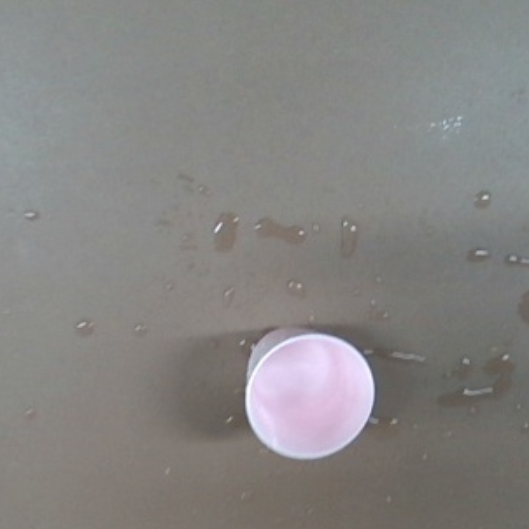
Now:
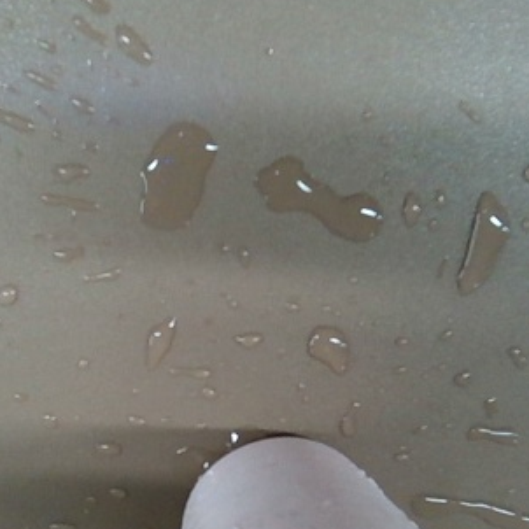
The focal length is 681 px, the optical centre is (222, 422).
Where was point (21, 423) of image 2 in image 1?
[178, 337]
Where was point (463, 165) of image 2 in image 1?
[332, 208]
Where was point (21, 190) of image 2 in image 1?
[171, 246]
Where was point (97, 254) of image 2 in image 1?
[200, 265]
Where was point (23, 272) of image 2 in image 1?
[174, 276]
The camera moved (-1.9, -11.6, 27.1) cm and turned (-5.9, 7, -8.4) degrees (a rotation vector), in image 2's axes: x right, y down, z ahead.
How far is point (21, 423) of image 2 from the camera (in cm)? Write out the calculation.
In image 1: (178, 337)
Lens distortion: small
Corrected for the turn = (178, 337) rotated by (5.9, -7, 8.4) degrees = (111, 251)
Parallax in y = 251 − 423 = -172 px
Pixels from centre = 251 − 422 = -171 px
Depth = (focal length × move down − pixels from centre × move ahead) / parallax = (681 × (-11.6) − (-171) × 27.1) / (-172) = (-7899.6 − (-4634.1)) / (-172) = -3265.5 / (-172) = 19.0 cm
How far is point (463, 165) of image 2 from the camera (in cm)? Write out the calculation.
In image 1: (332, 208)
Lens distortion: small
Corrected for the turn = (332, 208) rotated by (5.9, -7, 8.4) degrees = (286, 145)
Parallax in x = 286 − 463 = -177 px
Pixels from centre = 286 − 222 = 64 px
Depth = (focal length × move right − pixels from centre × move ahead) / parallax = (681 × (-1.9) − 64 × 27.1) / (-177) = (-1293.9 − 1734.4) / (-177) = -3028.3 / (-177) = 17.1 cm
